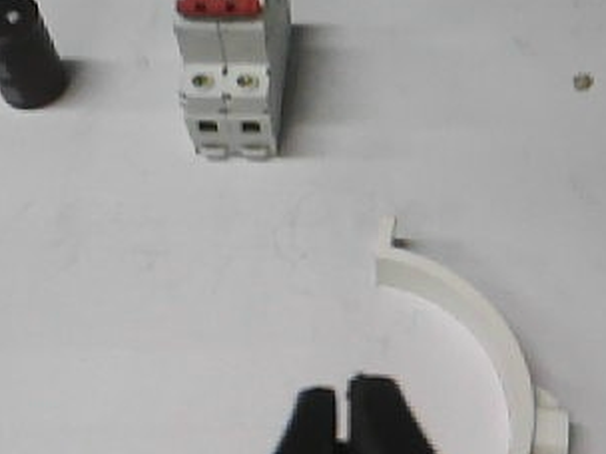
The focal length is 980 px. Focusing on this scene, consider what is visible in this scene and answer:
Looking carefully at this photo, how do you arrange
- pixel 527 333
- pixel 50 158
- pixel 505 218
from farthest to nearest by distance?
pixel 50 158 > pixel 505 218 > pixel 527 333

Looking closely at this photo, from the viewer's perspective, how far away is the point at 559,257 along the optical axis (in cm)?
37.9

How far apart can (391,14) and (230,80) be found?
0.108m

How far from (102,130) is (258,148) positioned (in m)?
0.072

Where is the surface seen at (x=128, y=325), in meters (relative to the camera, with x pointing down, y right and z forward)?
(0.037, -0.066, 0.377)

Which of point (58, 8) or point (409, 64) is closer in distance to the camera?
point (409, 64)

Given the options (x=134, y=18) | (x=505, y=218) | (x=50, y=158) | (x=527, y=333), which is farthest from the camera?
(x=134, y=18)

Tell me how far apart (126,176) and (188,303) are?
6.8 centimetres

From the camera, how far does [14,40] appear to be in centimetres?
40.0

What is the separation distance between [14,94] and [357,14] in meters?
0.158

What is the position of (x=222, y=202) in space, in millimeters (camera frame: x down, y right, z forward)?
(-10, -33, 404)

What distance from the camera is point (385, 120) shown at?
421mm

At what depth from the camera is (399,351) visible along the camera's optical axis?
0.363 meters

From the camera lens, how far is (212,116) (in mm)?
391

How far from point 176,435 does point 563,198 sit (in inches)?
6.98

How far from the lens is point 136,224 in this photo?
0.401 metres

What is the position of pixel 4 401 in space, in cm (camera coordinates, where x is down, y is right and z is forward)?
(6.3, -10.7, 36.4)

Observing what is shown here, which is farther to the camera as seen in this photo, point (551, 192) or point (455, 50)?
point (455, 50)

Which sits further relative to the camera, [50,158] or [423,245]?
[50,158]

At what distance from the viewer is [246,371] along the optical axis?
14.30 inches

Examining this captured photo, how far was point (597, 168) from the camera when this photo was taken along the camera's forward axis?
40.0 centimetres

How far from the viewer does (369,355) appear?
1.193ft
